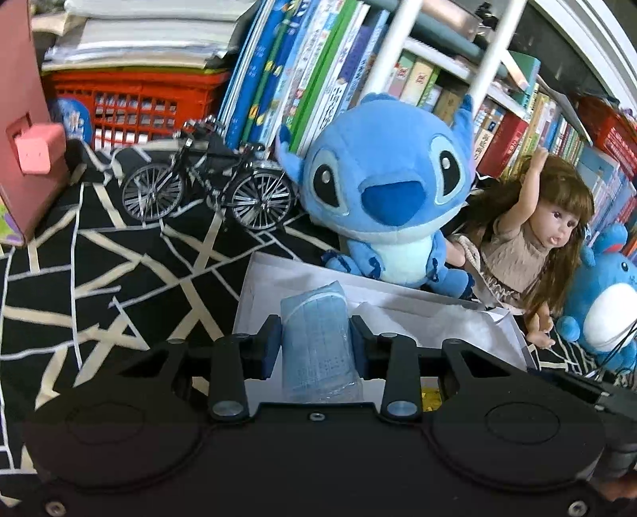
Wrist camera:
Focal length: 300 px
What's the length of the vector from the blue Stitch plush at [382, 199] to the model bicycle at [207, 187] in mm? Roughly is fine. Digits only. 166
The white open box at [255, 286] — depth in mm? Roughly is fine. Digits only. 218
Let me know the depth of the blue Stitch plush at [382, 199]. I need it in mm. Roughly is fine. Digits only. 205
